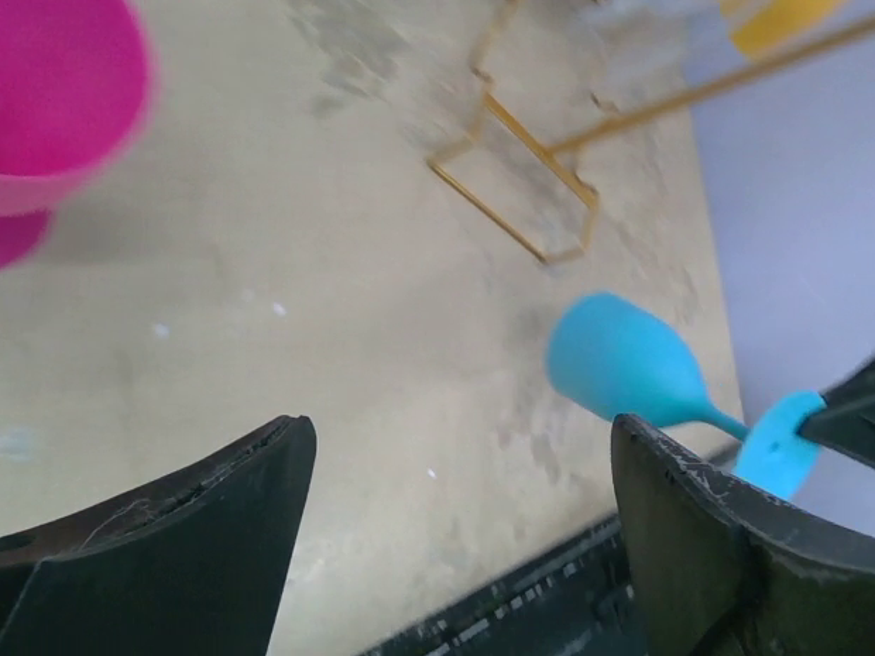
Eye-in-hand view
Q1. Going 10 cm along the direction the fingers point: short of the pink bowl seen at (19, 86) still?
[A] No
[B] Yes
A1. B

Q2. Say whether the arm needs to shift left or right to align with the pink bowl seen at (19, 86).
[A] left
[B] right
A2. A

